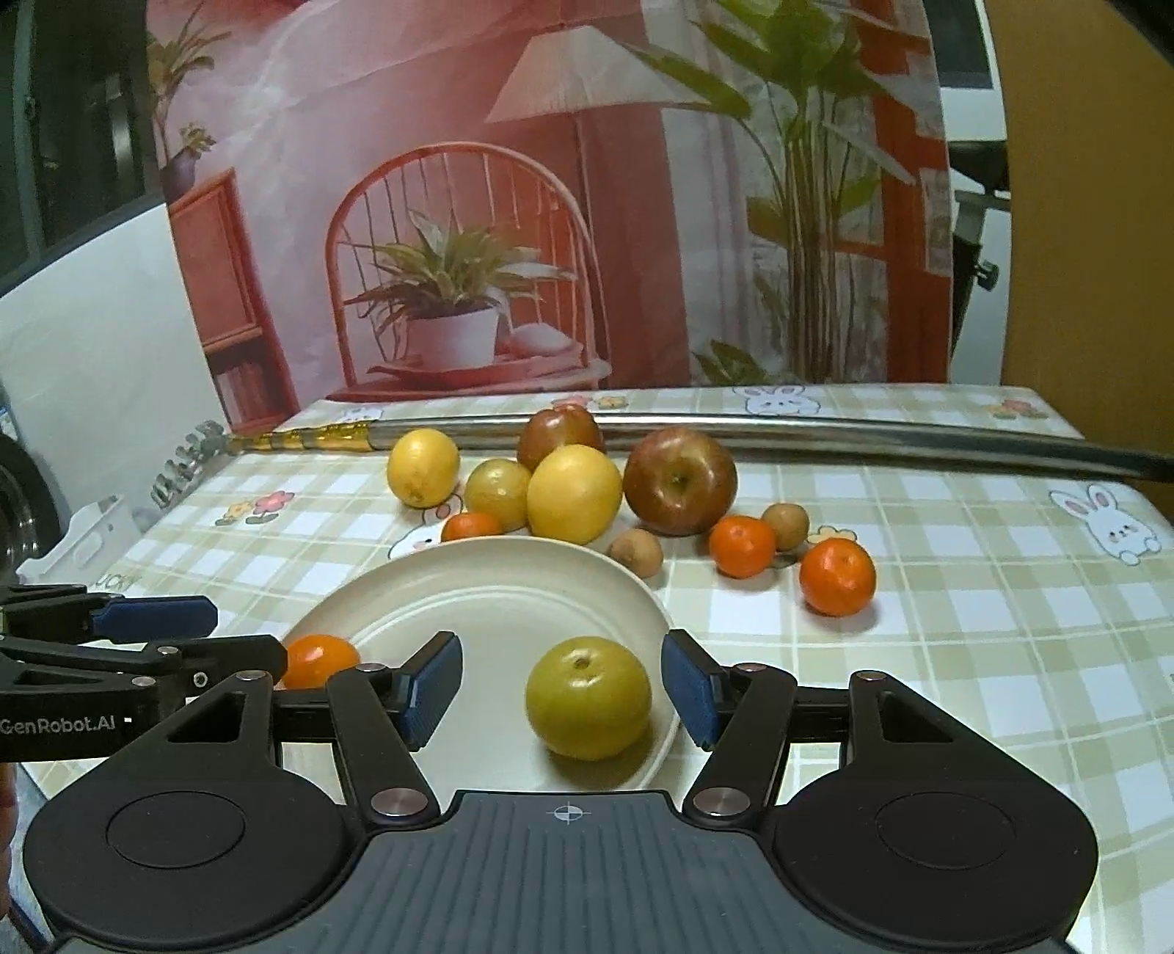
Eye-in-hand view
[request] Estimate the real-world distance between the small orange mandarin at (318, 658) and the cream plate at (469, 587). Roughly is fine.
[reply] 109 millimeters.
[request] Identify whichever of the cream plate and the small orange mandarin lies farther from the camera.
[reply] The cream plate.
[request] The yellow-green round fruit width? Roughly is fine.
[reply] 48 millimeters.
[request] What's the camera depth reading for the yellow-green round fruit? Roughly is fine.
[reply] 189 millimeters.
